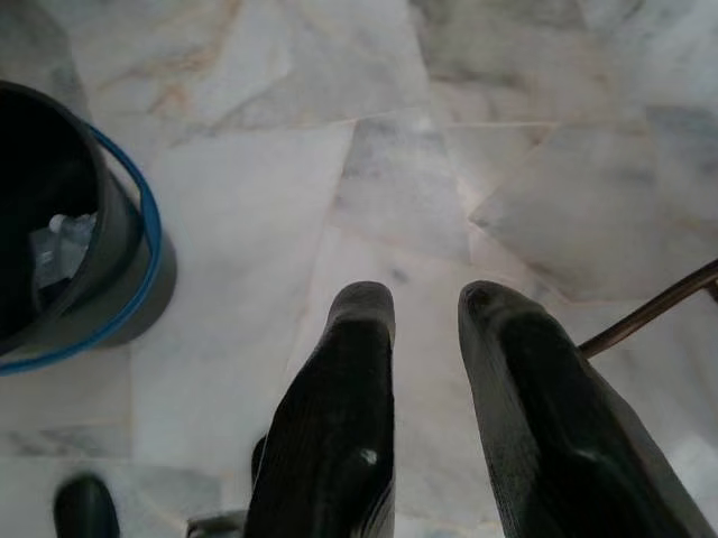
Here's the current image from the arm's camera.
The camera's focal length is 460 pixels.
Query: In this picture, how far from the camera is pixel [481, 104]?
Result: Close to 78.7 cm.
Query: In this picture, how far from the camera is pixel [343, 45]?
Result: Close to 79.1 cm.
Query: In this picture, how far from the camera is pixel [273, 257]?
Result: Close to 71.0 cm.
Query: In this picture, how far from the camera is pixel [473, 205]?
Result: Close to 74.2 cm.
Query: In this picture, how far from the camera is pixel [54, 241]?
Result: Close to 66.9 cm.
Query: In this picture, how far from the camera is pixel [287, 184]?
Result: Close to 73.5 cm.
